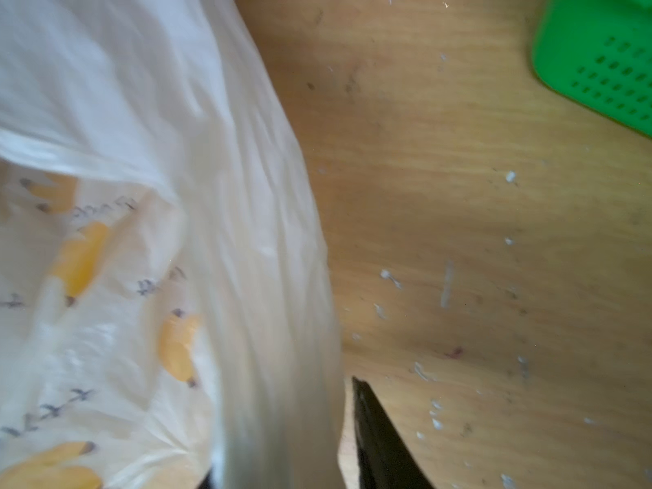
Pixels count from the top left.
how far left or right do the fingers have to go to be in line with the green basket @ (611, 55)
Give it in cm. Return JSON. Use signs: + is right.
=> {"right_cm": 17.4}
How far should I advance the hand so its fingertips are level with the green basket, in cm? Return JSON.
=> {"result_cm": 12.9}
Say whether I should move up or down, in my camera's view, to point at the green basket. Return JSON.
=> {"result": "up"}
